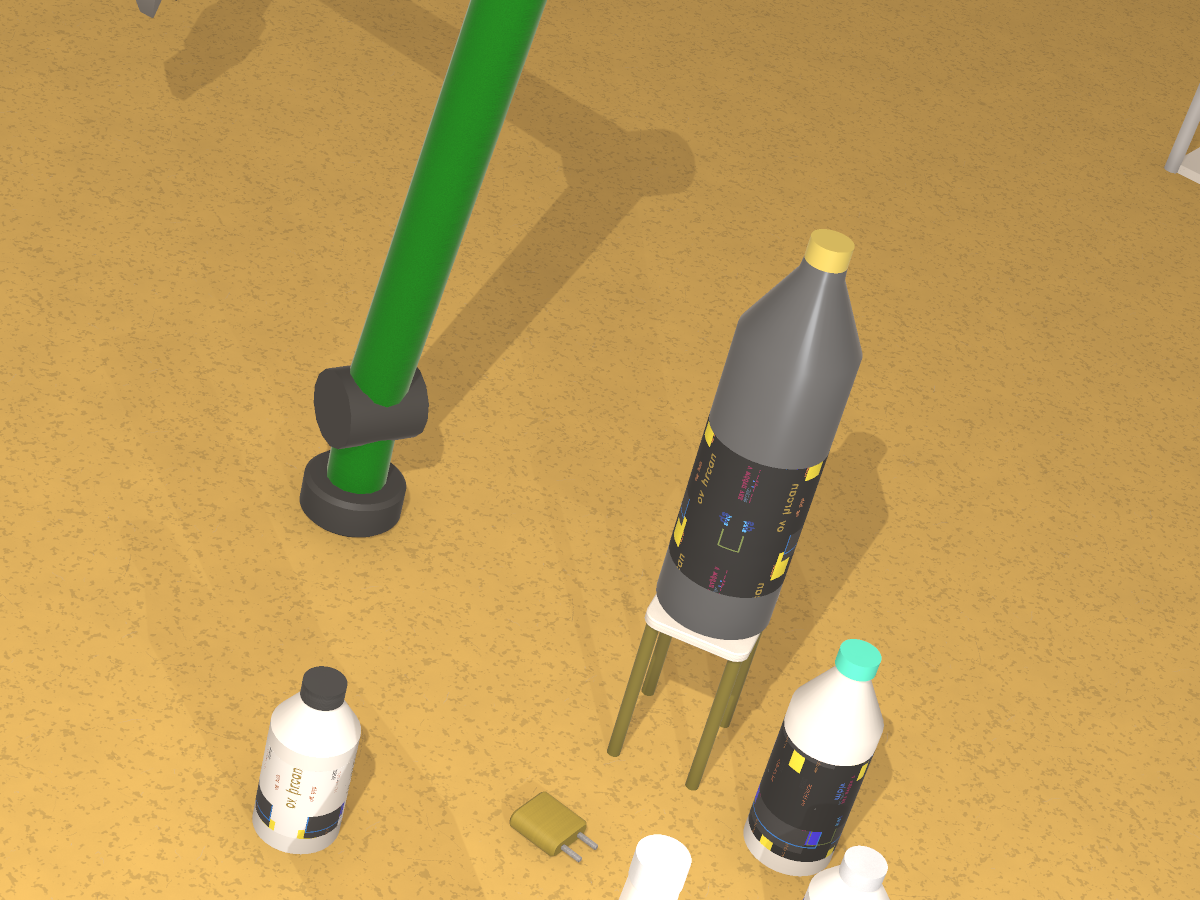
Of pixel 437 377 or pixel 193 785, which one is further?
pixel 437 377

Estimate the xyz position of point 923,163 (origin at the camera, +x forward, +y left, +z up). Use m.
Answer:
(2.647, -0.399, 0.354)

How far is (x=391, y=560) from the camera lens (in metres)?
1.77

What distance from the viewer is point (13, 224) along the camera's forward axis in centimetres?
205.7

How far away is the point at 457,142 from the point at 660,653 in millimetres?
430

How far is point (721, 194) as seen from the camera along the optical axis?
8.044ft

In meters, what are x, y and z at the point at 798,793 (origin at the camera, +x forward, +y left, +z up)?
(1.531, -0.142, -0.245)

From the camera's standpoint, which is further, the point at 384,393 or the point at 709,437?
the point at 384,393

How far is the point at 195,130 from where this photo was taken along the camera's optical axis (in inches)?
90.23

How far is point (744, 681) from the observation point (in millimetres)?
1666

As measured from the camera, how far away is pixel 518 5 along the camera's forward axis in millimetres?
1466

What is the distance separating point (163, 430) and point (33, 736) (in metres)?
0.40

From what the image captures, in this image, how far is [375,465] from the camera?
176.0cm

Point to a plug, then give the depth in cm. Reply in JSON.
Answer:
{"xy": [550, 825], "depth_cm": 153.4}

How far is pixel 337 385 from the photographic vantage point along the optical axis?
5.636ft

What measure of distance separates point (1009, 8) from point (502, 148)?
1.08 meters

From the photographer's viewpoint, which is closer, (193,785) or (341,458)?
(193,785)

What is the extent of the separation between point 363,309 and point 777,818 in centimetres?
75.1
